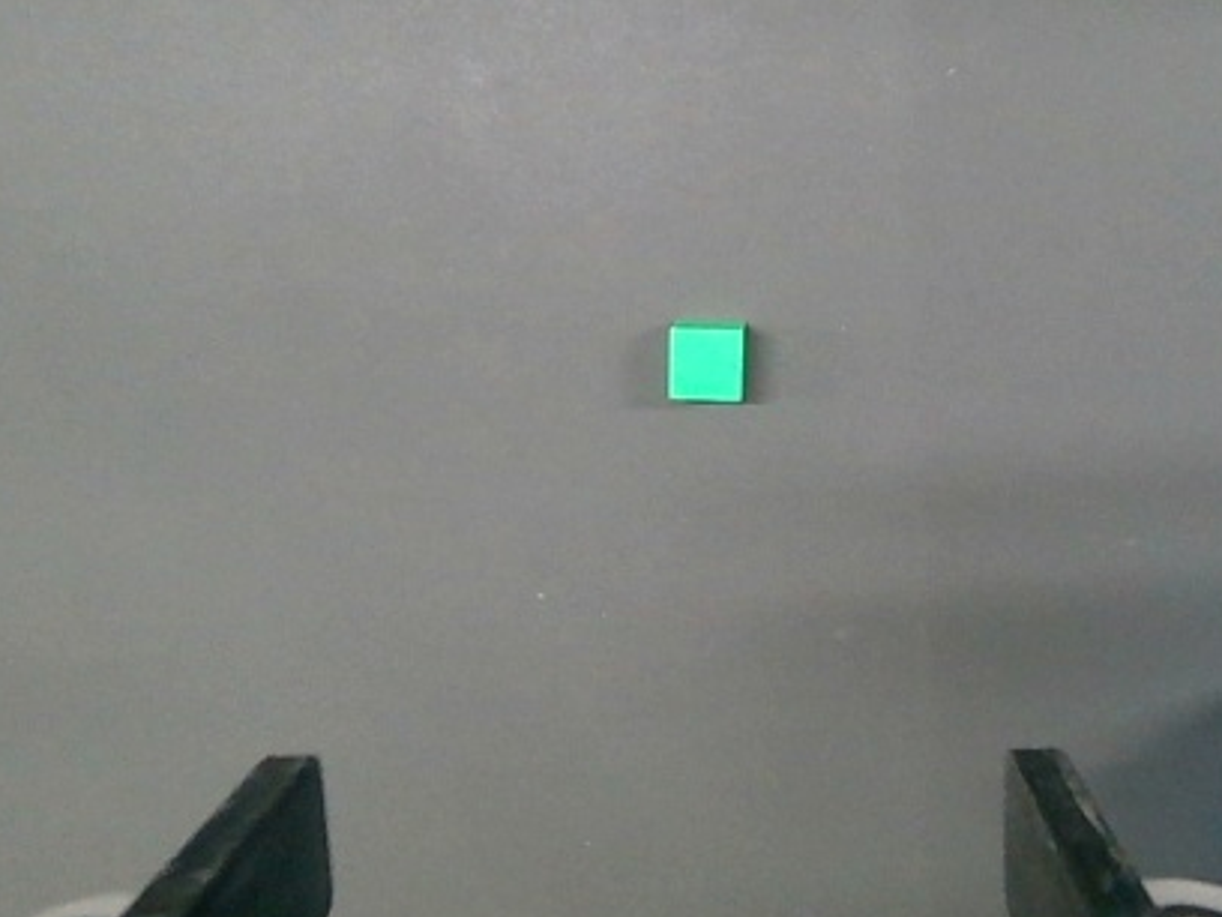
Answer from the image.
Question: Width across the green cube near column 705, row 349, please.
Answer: I'd estimate 36 mm.

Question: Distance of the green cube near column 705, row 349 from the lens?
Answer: Its depth is about 558 mm.

